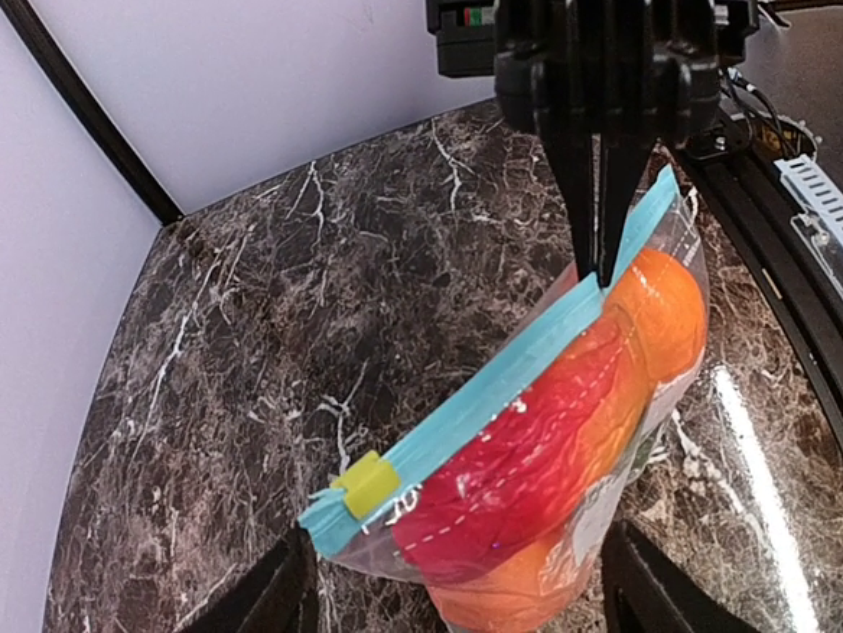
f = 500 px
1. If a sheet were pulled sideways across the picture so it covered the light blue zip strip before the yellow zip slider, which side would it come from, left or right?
right
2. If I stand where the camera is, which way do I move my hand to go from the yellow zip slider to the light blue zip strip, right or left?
right
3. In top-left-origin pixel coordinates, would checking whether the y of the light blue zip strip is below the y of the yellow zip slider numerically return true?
yes
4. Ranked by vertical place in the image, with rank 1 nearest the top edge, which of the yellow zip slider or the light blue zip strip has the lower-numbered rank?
the light blue zip strip
